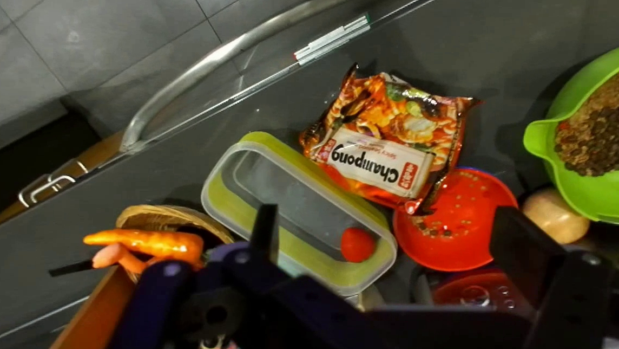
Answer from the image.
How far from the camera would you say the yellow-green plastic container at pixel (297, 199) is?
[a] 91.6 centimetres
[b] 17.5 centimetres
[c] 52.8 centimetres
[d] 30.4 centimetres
c
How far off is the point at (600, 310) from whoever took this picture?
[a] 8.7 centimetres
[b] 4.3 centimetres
a
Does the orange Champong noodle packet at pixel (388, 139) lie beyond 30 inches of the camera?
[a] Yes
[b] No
b
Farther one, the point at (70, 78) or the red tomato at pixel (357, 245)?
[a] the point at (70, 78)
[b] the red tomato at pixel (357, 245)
a
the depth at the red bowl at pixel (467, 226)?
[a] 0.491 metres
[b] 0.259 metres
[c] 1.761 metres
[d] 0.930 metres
a
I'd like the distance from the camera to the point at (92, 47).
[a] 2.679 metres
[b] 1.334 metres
b
